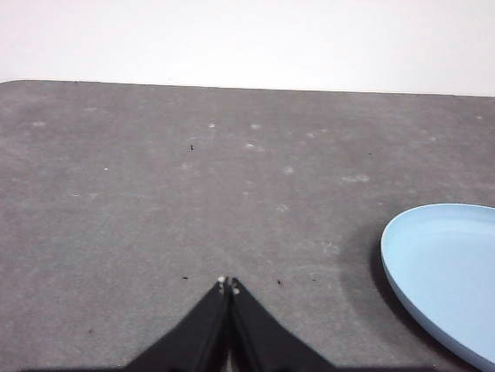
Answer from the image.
How far in the gripper's pointing direction does the light-blue plate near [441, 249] lie beyond the fingertips? No need to be exact.
about 0.20m
The light-blue plate left of the gripper? (Y/N)
N
